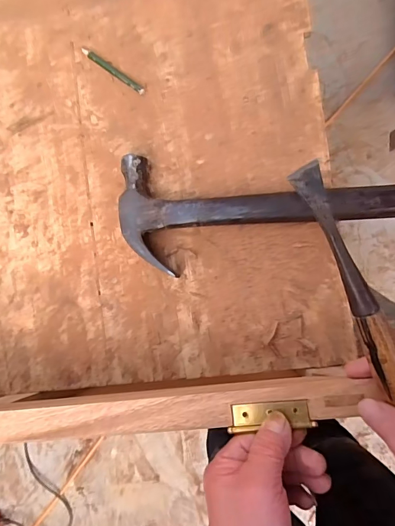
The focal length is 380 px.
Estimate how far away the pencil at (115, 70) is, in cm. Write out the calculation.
Edge pixels: (81, 47), (144, 92)
Actual span across the line of sight ≈ 8.8 cm
Span in pixels = √((144 − 81)² + (92 − 47)²) = 77 px
Depth = focal length × actual span / span in pixels = 380 × 8.8 / 77 = 43.4 cm
